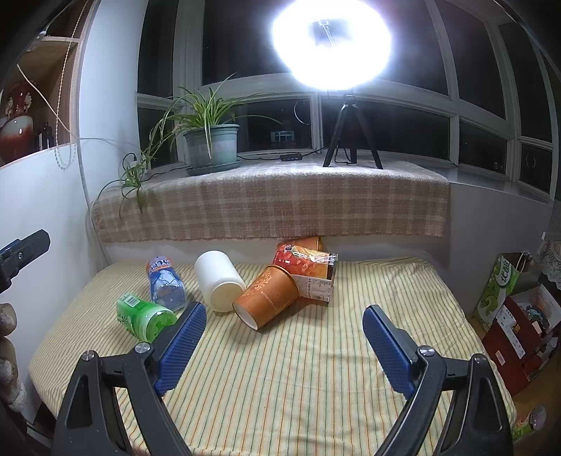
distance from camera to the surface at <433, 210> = 15.0 inches
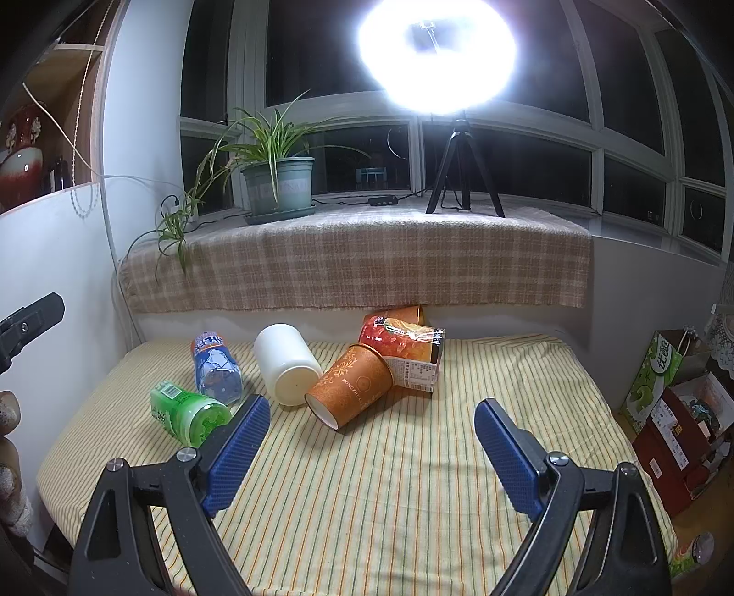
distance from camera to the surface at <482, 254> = 15.1 inches
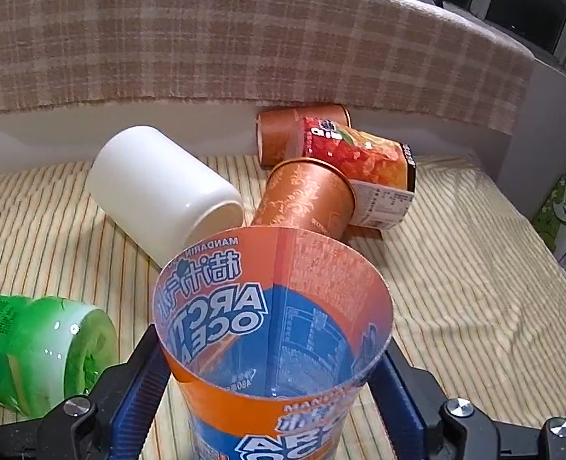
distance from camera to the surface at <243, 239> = 5.0 inches
